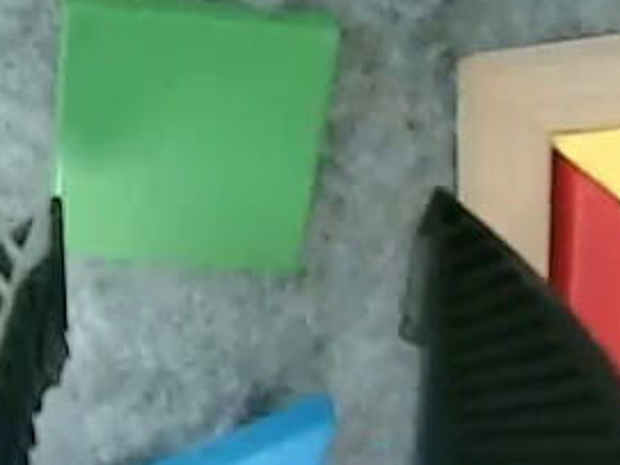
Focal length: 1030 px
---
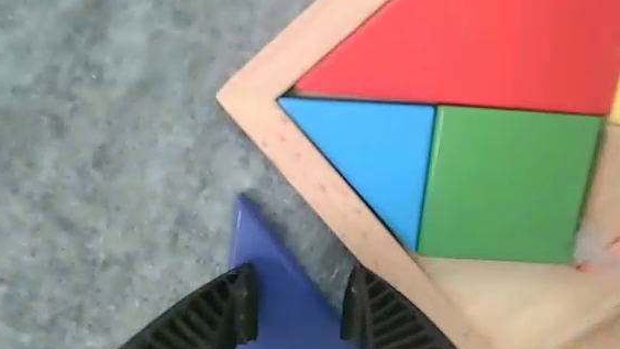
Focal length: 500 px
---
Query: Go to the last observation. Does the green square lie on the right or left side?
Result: right
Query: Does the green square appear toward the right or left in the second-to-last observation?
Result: left
